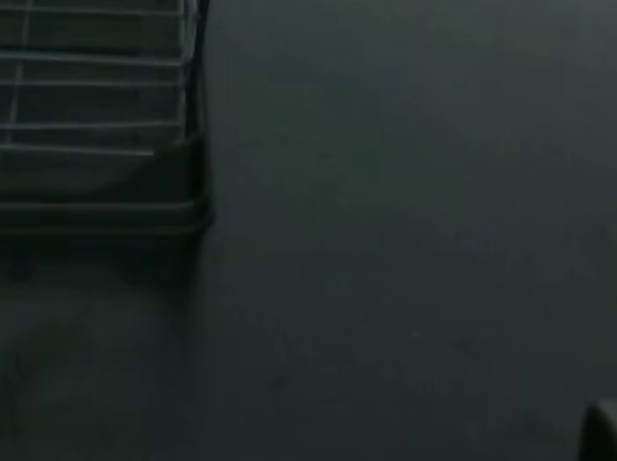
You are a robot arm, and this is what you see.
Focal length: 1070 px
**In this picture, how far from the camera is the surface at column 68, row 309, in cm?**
It's roughly 39.1cm from the lens.

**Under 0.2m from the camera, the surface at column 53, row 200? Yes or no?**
No.

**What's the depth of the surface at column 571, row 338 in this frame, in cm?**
Depth: 41.9cm.

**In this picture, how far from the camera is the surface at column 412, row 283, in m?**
About 0.429m from the camera.

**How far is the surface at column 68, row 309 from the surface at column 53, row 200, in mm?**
I'd say 58mm.

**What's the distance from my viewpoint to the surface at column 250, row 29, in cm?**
Its depth is about 56.0cm.

